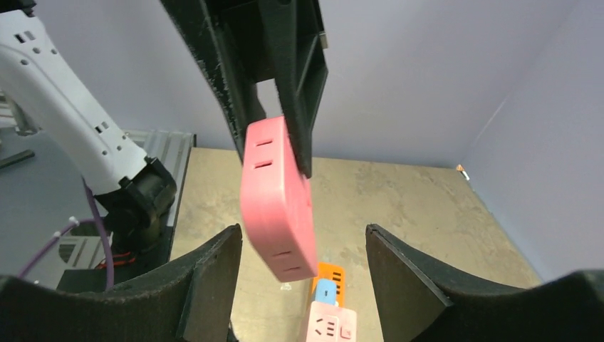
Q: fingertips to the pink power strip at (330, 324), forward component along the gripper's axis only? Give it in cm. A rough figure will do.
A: 4 centimeters
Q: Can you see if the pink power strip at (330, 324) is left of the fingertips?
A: no
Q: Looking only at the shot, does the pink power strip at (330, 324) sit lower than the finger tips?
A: yes
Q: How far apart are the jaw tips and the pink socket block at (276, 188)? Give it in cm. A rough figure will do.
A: 5 centimeters
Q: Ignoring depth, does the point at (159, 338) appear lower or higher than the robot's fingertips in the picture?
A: lower
